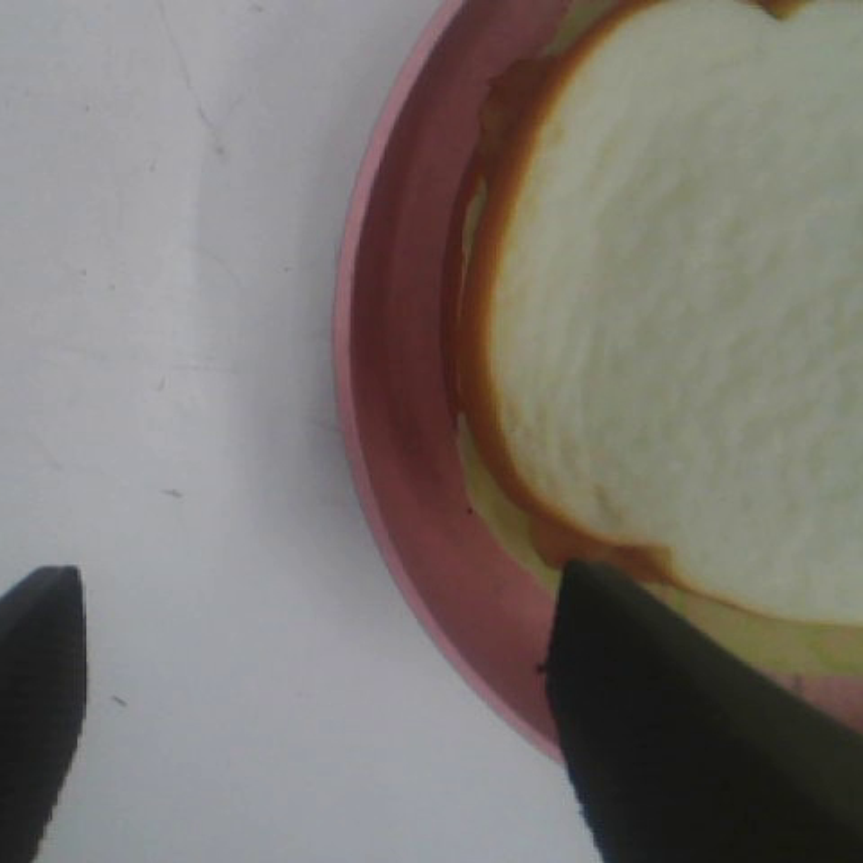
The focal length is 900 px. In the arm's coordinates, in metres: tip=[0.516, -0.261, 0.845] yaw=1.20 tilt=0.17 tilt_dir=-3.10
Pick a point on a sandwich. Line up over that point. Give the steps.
Sandwich: pixel (712, 306)
Spot straight below the gripper: (334, 444)
Gap right in the image ≈ 0.064 m
Gap up in the image ≈ 0.040 m
Image right, in the arm's axes = (cos(yaw), sin(yaw)) = (cos(1.20), sin(1.20)) = (0.362, 0.932)
Image up, in the arm's axes = (-sin(yaw), cos(yaw)) = (-0.932, 0.362)
Move = gap right × image right + gap up × image up = 0.064 × (0.362, 0.932) + 0.040 × (-0.932, 0.362) = (-0.014, 0.074) m
Target = tip + move = (0.516, -0.261) + (-0.014, 0.074) = (0.502, -0.187) m
Length of the move = √((-0.014)² + 0.074²) = 0.075 m
Already lined up (within 0.02 m)? 0.075 ≥ 0.02, so no
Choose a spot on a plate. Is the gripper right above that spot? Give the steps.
Plate: pixel (396, 450)
Spot straight below the gripper: (334, 444)
Gap right in the image ≈ 0.014 m
Gap up in the image ≈ 0.003 m
Image right, in the arm's axes = (cos(yaw), sin(yaw)) = (cos(1.20), sin(1.20)) = (0.362, 0.932)
Image up, in the arm's axes = (-sin(yaw), cos(yaw)) = (-0.932, 0.362)
Move = gap right × image right + gap up × image up = 0.014 × (0.362, 0.932) + 0.003 × (-0.932, 0.362) = (0.002, 0.014) m
Target = tip + move = (0.516, -0.261) + (0.002, 0.014) = (0.518, -0.247) m
Length of the move = √(0.002² + 0.014²) = 0.014 m
Lined up (within 0.02 m)? 0.014 < 0.02, so yes
